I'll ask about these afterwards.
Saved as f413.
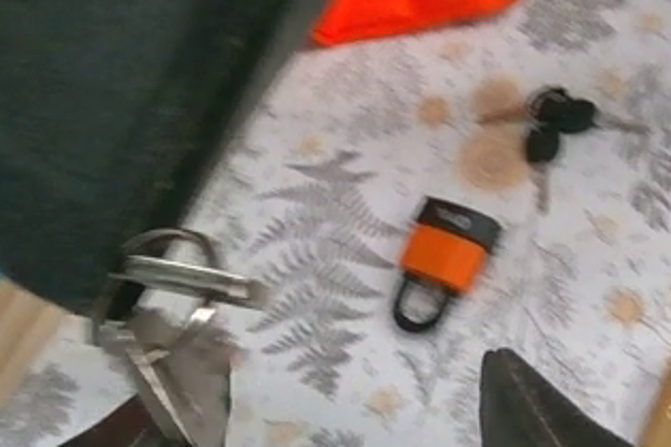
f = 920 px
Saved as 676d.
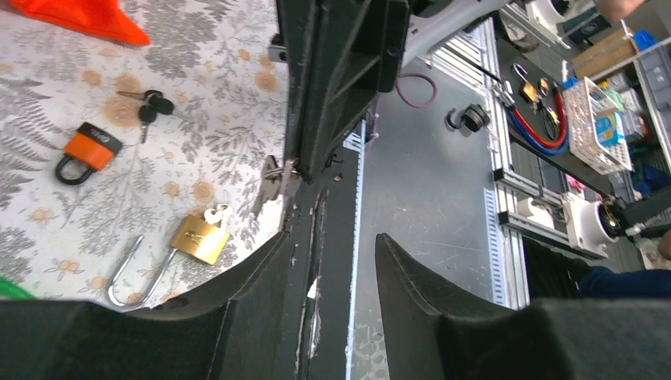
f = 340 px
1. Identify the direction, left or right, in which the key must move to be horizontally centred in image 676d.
right
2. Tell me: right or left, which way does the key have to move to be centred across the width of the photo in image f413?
left
